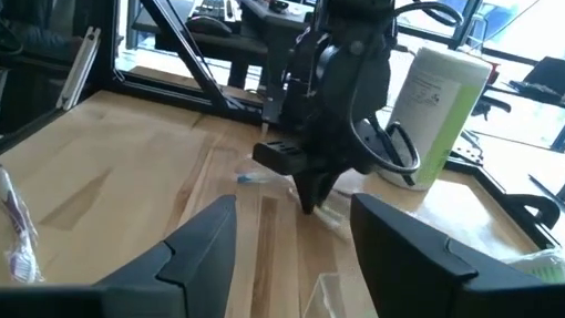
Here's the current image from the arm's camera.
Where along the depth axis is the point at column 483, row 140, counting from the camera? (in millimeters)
3606 mm.

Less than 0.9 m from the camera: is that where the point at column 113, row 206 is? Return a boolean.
True

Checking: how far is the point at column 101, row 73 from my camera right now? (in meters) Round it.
0.61 m.

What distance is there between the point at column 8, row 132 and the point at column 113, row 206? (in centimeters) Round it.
98 cm.

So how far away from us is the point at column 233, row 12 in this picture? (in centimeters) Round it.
112 cm.

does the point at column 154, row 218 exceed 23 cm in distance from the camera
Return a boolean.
True

